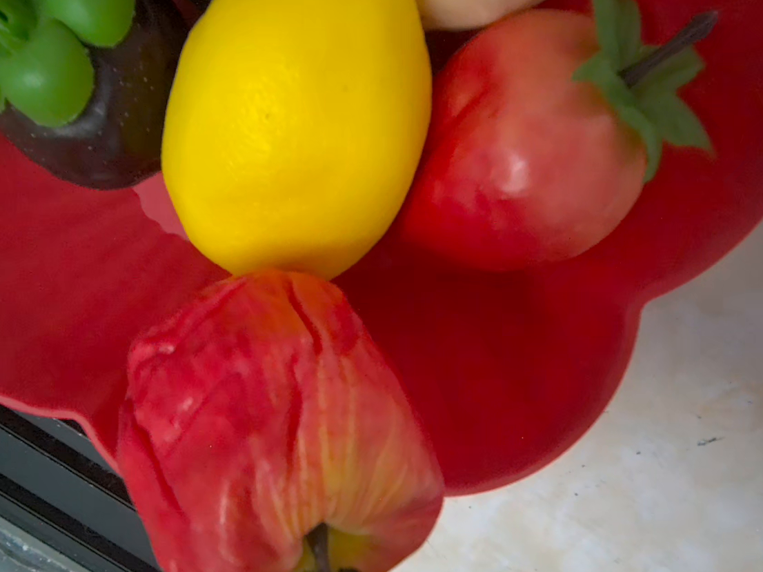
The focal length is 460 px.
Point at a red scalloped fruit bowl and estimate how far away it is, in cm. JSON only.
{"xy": [32, 270], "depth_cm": 15.5}
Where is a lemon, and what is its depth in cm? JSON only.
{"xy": [299, 101], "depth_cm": 9.8}
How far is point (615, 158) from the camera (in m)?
0.101
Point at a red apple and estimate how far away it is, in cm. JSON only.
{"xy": [272, 437], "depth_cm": 8.3}
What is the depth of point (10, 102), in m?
0.114
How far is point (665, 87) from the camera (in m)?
0.104
